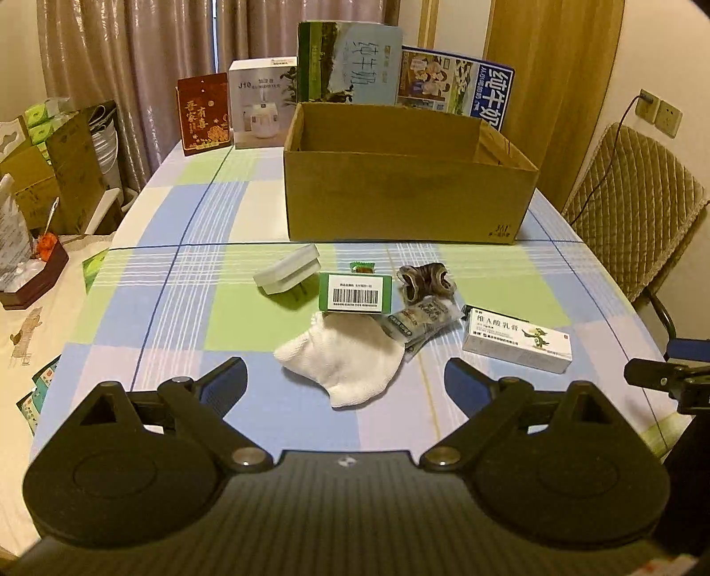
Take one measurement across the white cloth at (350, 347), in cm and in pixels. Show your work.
Physical size ≈ 7.6 cm
Opposite edges: (318, 383), (375, 321)
Size in pixels = √((375 - 318)² + (383 - 321)²) = 84 px
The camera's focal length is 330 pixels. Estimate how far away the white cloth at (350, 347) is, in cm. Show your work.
Depth = focal length · physical size / size in pixels = 330 · 7.6 / 84 = 29.9 cm
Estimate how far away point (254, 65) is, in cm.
53.3
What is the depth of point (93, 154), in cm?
103.1
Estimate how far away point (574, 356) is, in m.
0.33
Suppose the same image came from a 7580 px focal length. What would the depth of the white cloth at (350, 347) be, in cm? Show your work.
Depth = focal length · physical size / size in pixels = 7580 · 7.6 / 84 = 685.8 cm
